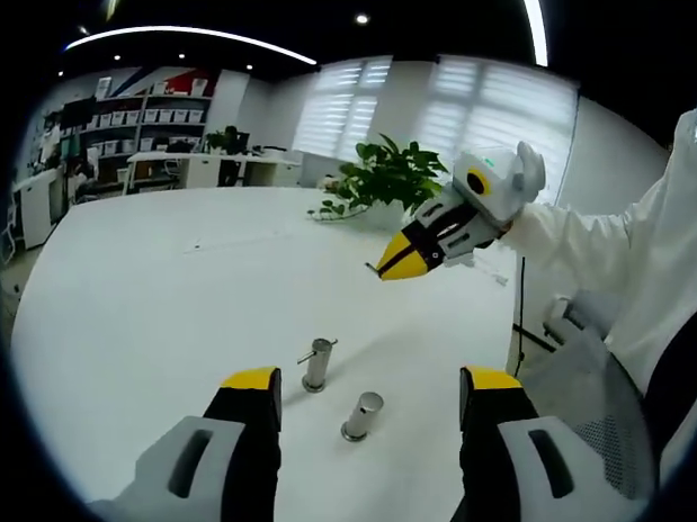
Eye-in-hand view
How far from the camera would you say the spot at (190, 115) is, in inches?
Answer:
130.8 in.
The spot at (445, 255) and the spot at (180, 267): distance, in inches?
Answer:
16.7 in.
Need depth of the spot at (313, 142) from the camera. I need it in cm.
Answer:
352.4 cm.
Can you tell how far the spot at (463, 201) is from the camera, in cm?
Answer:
22.7 cm.
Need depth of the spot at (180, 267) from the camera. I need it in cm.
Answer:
35.5 cm.
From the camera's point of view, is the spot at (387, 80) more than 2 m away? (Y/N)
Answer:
Y.
